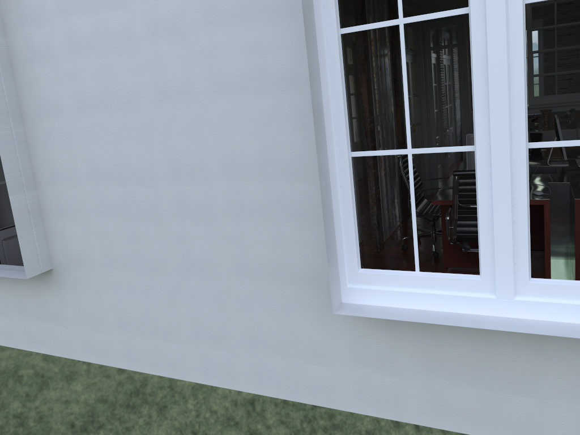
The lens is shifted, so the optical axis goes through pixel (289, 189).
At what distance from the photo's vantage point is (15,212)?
3.31m

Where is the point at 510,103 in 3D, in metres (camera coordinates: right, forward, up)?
(0.86, 1.95, 0.34)

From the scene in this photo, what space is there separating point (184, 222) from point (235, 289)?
49 cm

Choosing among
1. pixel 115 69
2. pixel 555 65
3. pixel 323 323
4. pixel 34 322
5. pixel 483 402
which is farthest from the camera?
pixel 555 65

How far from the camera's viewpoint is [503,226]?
205cm

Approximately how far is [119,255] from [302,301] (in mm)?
1297

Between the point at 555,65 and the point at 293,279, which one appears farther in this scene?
the point at 555,65

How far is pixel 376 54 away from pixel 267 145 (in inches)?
128

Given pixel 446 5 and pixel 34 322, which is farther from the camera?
pixel 446 5

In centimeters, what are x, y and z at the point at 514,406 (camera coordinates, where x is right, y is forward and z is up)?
(104, 233, -101)

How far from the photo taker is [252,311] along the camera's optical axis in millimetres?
2869

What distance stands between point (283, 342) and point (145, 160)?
4.37 ft

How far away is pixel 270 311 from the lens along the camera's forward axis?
9.23 ft

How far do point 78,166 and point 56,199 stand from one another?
0.34 metres

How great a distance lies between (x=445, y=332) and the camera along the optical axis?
239cm

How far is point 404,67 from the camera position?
2.12 m

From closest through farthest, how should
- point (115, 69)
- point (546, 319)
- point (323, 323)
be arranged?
point (546, 319), point (323, 323), point (115, 69)

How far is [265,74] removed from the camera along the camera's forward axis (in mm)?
2518

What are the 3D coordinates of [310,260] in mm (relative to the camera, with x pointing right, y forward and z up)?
(108, 2632, -372)

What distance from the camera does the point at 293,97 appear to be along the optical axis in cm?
248

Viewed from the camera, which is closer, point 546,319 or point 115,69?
point 546,319

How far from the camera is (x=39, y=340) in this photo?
3805 millimetres

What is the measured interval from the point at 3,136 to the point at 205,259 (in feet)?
5.19
